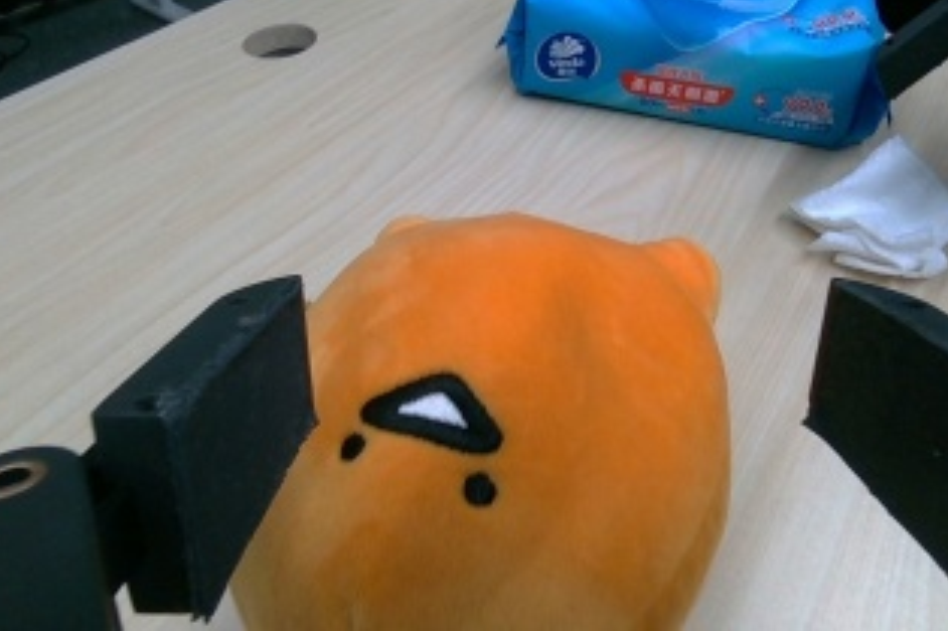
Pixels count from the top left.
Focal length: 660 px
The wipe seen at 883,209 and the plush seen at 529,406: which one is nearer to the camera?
the plush
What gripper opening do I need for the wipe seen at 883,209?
roughly 5.8 centimeters
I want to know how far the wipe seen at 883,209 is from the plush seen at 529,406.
roughly 23.5 centimeters
